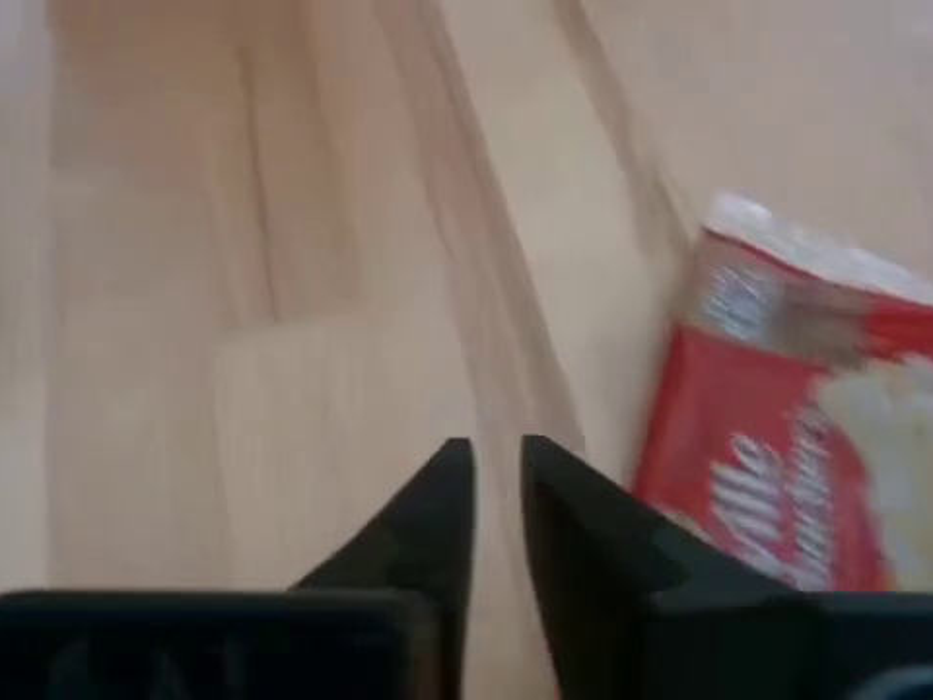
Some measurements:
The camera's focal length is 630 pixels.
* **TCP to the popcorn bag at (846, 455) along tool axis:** 4cm
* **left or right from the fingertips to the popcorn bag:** right
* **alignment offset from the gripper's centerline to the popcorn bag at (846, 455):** 9cm to the right, then 2cm down
